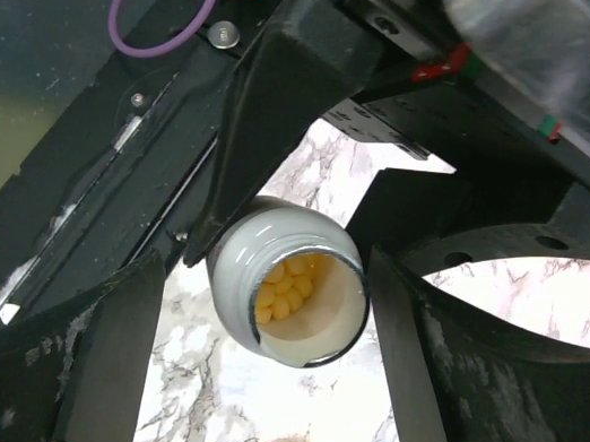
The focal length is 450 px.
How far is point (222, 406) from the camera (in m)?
0.34
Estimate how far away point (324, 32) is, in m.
0.08
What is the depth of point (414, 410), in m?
0.10
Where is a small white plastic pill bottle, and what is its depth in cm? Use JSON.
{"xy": [278, 232], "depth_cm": 13.5}
